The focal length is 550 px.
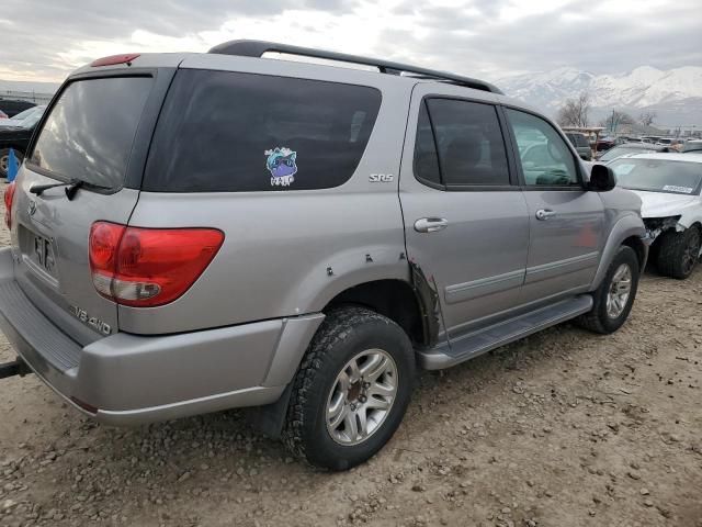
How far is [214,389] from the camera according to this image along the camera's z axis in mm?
2152

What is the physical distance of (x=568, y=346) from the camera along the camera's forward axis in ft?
14.5

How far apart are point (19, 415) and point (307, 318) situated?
1932 millimetres

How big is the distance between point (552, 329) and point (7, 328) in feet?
13.2

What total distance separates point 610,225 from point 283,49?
2994 millimetres

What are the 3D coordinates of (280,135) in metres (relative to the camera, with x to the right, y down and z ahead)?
(-0.30, -0.54, 2.29)

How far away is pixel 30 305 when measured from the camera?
8.73ft

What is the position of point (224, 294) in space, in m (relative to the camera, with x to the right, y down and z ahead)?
(-0.48, 0.12, 2.07)

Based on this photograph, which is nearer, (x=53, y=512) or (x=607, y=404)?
(x=53, y=512)

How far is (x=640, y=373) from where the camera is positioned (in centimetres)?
398

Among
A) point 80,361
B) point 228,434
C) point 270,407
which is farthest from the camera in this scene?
point 228,434

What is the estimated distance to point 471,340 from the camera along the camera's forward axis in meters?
3.22

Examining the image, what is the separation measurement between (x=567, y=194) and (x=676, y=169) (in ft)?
15.7

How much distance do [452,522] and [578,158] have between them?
2.78 m

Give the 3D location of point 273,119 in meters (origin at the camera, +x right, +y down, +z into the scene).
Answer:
(-0.32, -0.60, 2.28)

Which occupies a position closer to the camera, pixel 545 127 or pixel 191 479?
pixel 191 479

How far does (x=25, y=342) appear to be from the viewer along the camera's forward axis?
7.78 feet

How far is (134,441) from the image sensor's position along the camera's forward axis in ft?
9.41

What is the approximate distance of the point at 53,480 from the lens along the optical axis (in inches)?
101

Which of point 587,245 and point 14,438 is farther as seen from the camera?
point 587,245

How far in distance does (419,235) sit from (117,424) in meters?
1.58

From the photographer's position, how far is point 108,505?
2410 millimetres

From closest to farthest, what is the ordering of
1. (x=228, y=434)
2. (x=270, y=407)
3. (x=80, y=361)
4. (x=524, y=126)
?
(x=80, y=361)
(x=270, y=407)
(x=228, y=434)
(x=524, y=126)
